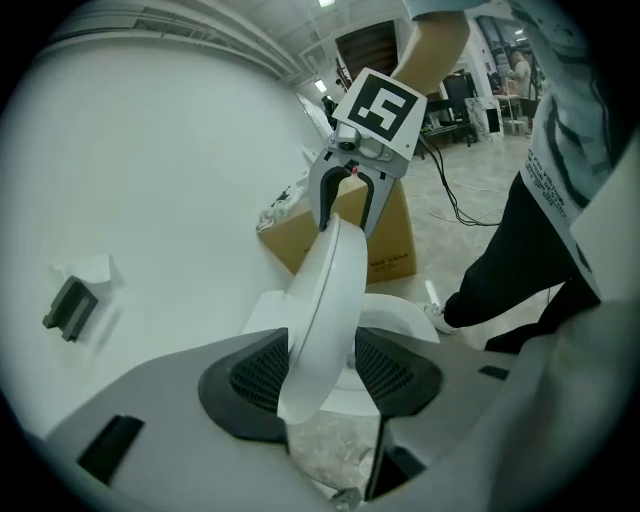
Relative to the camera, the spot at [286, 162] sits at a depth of 145 centimeters.
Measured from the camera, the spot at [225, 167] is 76 centimeters away.
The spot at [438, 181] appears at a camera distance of 144 centimeters.
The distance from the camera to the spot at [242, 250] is 77 centimeters.
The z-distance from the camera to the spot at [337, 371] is 10 centimeters.
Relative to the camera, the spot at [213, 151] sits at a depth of 69 centimeters.
